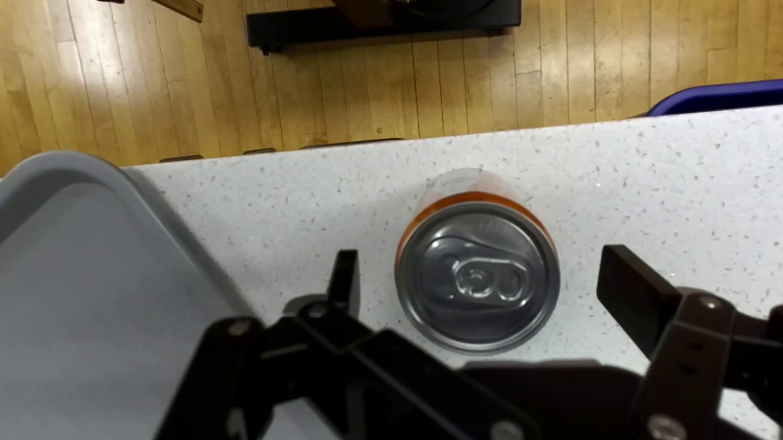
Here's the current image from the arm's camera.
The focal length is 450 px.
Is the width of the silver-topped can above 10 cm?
No.
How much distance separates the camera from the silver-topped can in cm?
14.7 cm.
